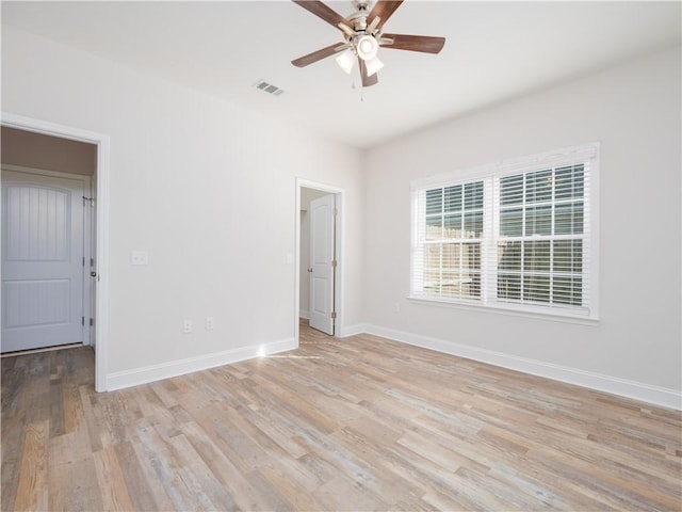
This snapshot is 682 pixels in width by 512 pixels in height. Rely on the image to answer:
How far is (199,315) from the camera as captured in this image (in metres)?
3.37

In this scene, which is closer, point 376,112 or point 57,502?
point 57,502

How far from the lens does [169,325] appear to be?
3.18m

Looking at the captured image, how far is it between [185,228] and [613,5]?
3.85 meters

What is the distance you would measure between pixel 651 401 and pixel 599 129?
2.37 m

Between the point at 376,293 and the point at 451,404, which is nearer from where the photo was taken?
the point at 451,404

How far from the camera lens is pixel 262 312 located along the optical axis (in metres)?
3.88

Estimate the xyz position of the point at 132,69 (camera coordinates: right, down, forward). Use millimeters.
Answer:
(-1900, -1696, 2939)

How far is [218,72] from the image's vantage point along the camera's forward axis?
2.97m

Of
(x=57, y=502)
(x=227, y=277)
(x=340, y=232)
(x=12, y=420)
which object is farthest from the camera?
(x=340, y=232)

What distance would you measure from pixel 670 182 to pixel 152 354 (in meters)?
4.73

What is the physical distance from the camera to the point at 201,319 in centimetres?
339

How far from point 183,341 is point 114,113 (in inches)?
87.1

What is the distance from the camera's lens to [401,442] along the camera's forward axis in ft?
6.82

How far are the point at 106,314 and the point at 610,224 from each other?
4516 mm

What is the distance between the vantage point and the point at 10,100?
2.42 meters

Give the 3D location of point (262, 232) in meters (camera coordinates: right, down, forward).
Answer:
(-0.94, -0.29, 3.88)

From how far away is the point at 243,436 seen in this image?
2.12 metres

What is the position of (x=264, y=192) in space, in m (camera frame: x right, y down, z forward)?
(-0.92, -0.76, 3.89)

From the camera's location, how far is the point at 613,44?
2.54m

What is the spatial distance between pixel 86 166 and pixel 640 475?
19.4 feet

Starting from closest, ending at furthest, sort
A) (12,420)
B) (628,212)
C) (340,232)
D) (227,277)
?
(12,420)
(628,212)
(227,277)
(340,232)

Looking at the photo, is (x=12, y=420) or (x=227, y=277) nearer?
(x=12, y=420)
